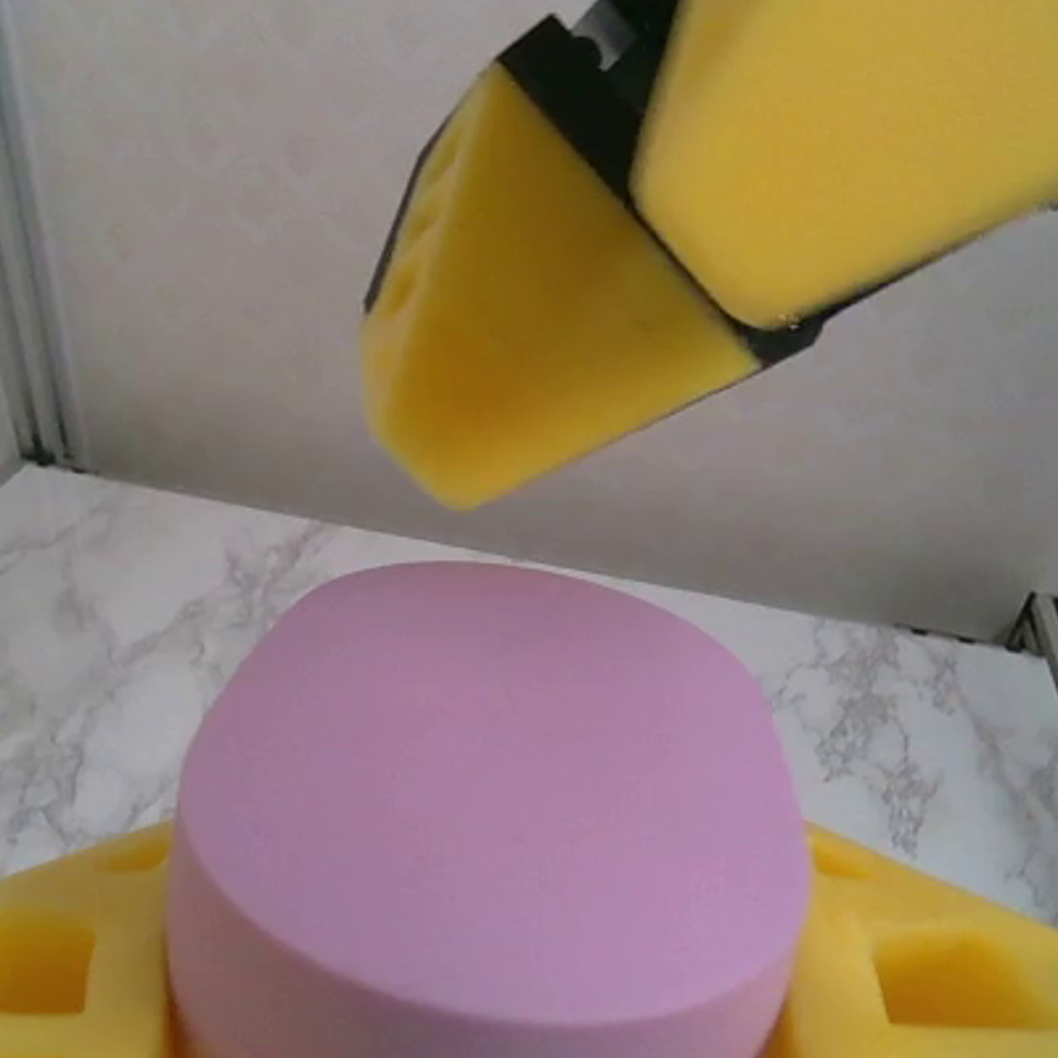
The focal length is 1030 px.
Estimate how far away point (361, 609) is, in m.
0.080
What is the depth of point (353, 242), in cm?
66.8
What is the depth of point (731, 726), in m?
0.068
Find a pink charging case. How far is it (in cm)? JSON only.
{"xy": [485, 900], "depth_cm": 5.1}
